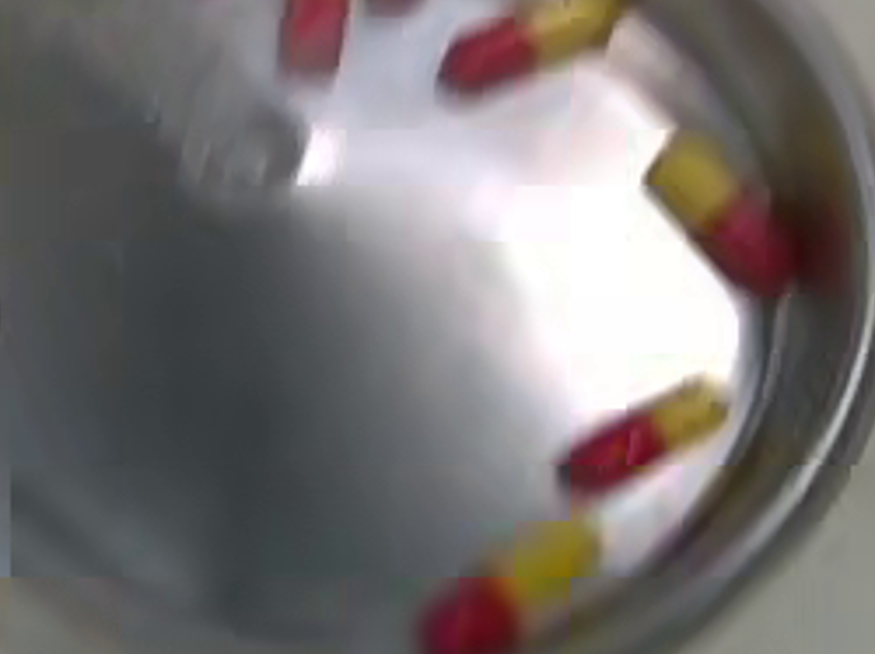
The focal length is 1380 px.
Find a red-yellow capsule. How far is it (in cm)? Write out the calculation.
Position in the image: (691, 183)
Edge pixels: (666, 148), (787, 284)
Size in the image = √((787 - 666)² + (284 - 148)²) = 182 px
Physical size ≈ 2.2 cm
Distance = focal length · physical size / size in the image = 1380 · 2.2 / 182 = 16.7 cm
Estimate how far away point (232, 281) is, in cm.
17.0
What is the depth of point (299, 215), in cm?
17.3
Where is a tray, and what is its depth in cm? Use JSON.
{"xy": [313, 323], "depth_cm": 16.8}
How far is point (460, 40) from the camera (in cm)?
17.8
